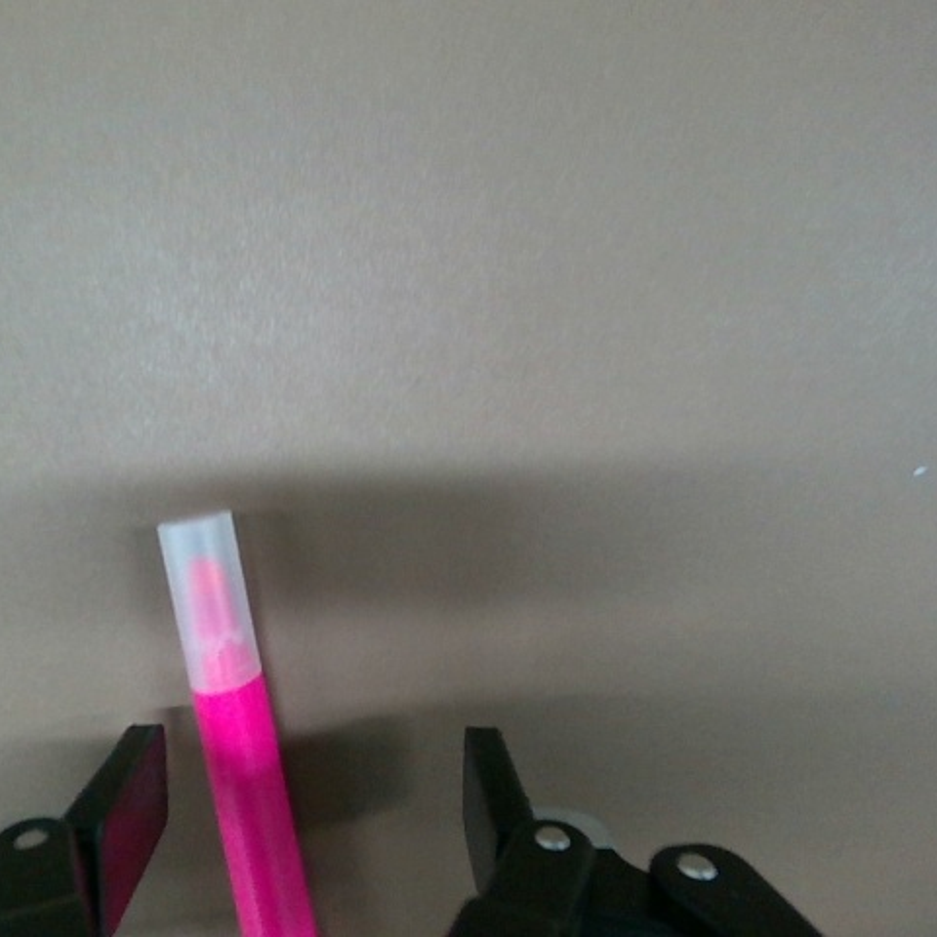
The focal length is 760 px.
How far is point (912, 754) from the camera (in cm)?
17.3
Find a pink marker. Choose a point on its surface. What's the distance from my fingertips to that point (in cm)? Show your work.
Where the fingertips would meet: pixel (313, 763), depth ≈ 16.4 cm
Pink marker: pixel (235, 783), depth ≈ 15.5 cm
Forward = object depth − fingertip depth = 15.5 − 16.4 = -0.9 cm
Right of the fingertips ≈ -1.6 cm
Down from the fingertips ≈ 0.1 cm
Total distance = √(forward² + right² + down²) = √((-0.9)² + (-1.6)² + 0.1²) = 1.8 cm
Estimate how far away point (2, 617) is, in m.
0.160
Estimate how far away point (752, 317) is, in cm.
16.3
